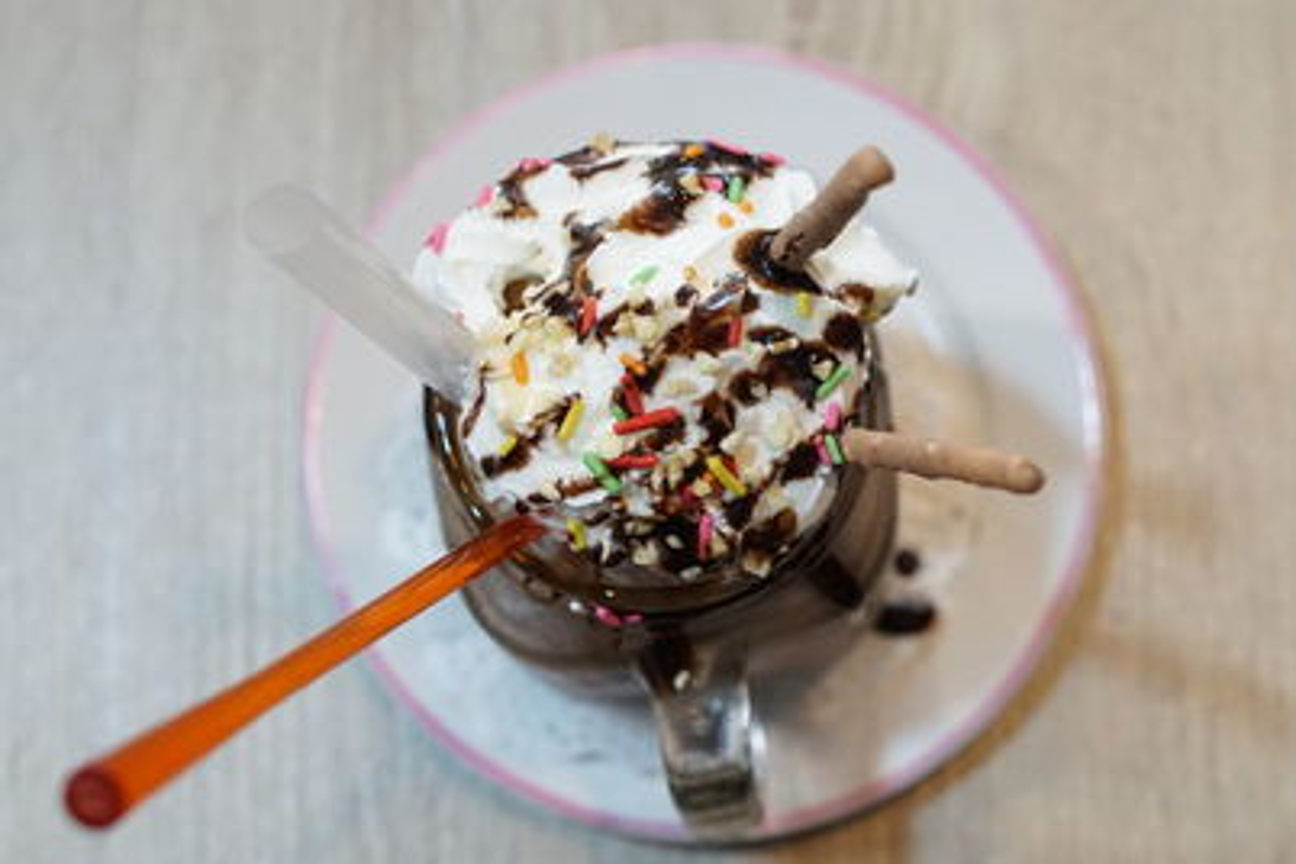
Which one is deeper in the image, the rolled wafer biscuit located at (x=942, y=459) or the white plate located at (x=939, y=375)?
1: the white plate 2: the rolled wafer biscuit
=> 1
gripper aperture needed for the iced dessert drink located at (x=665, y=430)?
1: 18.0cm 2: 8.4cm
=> 2
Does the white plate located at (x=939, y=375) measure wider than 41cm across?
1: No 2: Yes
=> 1
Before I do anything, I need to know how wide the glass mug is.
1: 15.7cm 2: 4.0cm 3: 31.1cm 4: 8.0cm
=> 4
